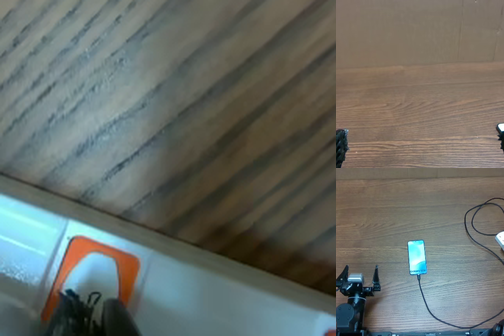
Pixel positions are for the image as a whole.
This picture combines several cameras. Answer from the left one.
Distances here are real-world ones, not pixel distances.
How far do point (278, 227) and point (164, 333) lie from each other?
39mm

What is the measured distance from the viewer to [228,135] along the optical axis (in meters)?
0.13

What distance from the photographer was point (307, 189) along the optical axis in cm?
12.6

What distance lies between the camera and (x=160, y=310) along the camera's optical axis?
0.11 meters

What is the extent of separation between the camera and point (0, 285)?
0.345ft

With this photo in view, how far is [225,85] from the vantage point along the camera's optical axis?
0.12 meters

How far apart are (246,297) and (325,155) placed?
0.132 feet

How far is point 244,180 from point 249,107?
18mm

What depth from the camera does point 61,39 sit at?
0.12m

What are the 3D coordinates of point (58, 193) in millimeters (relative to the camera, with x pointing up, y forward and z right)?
(-6, 128, -28)

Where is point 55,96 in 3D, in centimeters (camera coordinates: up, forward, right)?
(1.8, 12.6, -2.9)

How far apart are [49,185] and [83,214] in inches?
0.64

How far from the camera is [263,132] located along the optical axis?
0.13 metres

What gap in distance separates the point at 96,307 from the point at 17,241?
2.2 centimetres

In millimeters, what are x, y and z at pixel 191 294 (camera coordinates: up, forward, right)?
(-26, 108, 4)

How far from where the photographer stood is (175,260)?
4.31 inches

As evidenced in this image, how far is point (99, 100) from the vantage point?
12.6 cm
